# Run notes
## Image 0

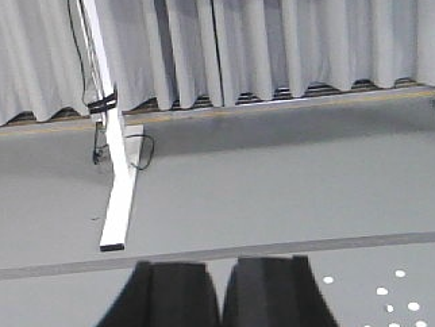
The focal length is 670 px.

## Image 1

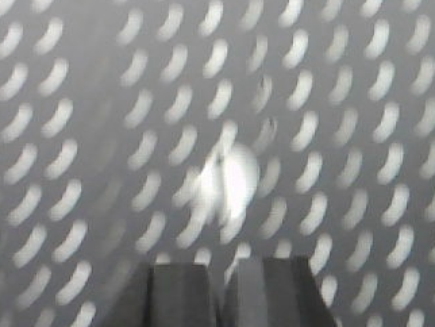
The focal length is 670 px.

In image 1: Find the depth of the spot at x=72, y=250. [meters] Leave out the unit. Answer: 0.25
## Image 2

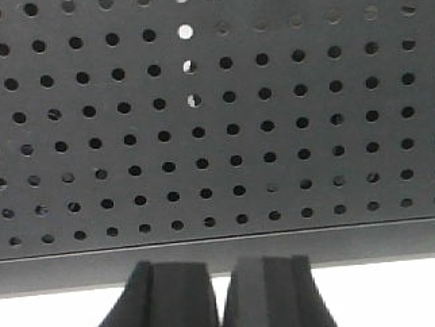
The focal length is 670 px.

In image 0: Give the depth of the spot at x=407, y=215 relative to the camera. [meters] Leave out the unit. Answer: 1.67
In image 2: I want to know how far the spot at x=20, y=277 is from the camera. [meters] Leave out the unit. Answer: 0.34
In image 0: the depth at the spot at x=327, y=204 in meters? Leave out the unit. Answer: 1.75
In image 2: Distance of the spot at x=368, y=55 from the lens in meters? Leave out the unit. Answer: 0.29
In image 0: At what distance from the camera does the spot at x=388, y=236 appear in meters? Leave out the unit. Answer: 1.61
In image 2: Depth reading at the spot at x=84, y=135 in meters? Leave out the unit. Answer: 0.31
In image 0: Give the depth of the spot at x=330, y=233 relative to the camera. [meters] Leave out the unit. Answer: 1.65
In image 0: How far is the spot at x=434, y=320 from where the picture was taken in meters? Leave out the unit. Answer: 1.36
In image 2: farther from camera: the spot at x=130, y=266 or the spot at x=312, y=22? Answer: spot at x=130, y=266
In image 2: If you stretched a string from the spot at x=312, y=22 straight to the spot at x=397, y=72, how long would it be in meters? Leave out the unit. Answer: 0.05
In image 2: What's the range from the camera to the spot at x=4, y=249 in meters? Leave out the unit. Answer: 0.33
